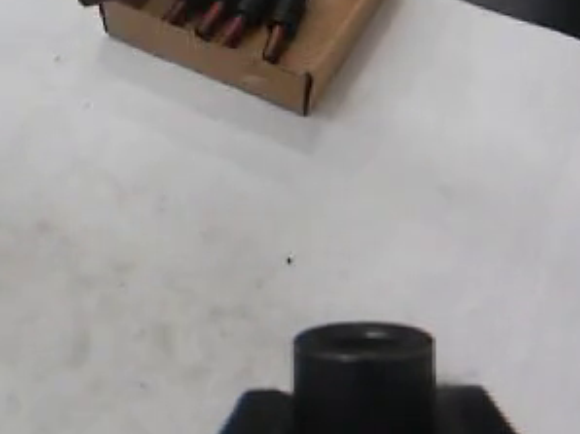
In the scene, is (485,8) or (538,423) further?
(485,8)

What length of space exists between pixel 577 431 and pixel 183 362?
0.210 metres

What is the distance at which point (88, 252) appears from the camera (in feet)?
1.795

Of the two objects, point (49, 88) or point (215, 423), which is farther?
point (49, 88)

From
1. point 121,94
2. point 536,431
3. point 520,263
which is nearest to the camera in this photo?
point 536,431

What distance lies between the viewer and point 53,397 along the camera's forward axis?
19.72 inches

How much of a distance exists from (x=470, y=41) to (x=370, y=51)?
0.070 m

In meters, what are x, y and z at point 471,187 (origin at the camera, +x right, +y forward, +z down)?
(0.111, 0.577, -0.018)

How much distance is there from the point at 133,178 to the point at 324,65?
0.441 feet

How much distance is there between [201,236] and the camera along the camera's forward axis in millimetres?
554

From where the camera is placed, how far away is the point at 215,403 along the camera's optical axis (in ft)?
1.641

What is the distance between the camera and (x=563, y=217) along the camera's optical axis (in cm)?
56.7

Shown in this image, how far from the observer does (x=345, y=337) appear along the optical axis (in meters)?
0.118

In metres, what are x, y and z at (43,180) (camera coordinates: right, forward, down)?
(-0.144, 0.572, -0.022)

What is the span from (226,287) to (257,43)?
0.183 meters

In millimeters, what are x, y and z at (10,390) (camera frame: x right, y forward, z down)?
(-141, 502, 88)

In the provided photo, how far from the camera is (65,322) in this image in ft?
1.719

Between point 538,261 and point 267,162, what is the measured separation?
0.173 meters

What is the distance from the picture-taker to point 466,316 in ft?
1.737

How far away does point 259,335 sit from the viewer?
52.1cm

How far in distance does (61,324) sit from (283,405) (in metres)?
0.430

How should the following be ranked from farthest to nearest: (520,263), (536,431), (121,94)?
(121,94) > (520,263) > (536,431)
